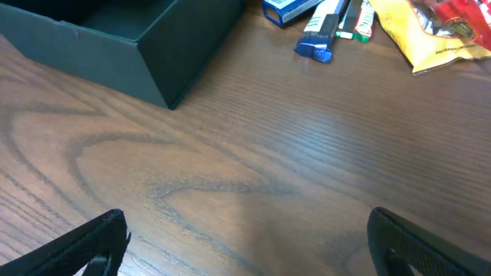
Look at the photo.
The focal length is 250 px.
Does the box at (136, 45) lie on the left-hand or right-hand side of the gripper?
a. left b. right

a

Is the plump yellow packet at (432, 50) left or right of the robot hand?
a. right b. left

a

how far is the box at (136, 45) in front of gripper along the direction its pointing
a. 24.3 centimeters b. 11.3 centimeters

b

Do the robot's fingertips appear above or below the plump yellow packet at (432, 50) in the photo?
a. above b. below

b

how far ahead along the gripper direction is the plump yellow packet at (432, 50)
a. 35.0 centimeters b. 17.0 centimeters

b

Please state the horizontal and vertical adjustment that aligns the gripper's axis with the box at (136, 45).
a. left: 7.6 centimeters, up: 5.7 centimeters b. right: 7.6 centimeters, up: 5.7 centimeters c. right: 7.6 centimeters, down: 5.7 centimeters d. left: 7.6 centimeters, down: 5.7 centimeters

a

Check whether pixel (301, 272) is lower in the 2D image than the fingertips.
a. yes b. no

a

